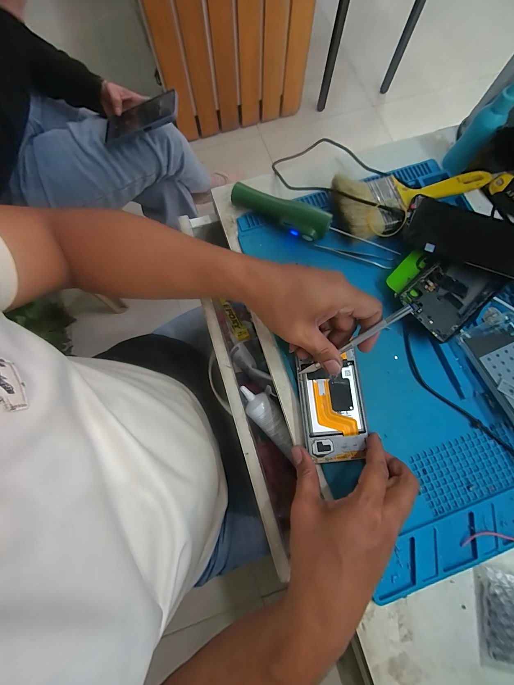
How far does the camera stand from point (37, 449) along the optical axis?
0.18 meters

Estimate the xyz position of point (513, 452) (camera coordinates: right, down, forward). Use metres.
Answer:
(0.296, 0.127, 0.316)

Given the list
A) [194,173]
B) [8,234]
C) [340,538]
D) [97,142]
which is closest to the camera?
[340,538]

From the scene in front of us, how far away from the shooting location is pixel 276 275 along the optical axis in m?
0.26

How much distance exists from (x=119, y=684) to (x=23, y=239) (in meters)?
0.36

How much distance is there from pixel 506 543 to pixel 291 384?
0.28 metres

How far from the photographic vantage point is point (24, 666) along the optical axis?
0.13 m

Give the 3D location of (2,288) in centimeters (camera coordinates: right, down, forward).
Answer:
(-21.6, -4.6, 23.2)

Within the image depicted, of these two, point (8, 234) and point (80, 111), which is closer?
point (8, 234)

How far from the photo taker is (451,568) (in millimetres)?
287

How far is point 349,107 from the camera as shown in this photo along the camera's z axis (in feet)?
4.57

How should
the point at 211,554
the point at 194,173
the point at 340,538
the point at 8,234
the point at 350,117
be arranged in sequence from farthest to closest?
the point at 350,117
the point at 194,173
the point at 211,554
the point at 8,234
the point at 340,538

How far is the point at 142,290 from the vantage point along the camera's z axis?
0.30 meters

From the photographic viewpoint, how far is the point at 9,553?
15.1 centimetres

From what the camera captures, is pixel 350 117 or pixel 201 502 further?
pixel 350 117

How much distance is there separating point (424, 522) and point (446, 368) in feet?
0.58

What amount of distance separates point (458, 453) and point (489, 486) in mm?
46

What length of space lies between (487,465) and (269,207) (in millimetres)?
405

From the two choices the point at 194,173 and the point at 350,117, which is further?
the point at 350,117

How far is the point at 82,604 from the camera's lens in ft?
0.55

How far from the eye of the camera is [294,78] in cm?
123.5

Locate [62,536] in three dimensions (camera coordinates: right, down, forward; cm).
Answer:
(-12.6, 12.6, 17.8)

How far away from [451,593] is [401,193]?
0.47 m
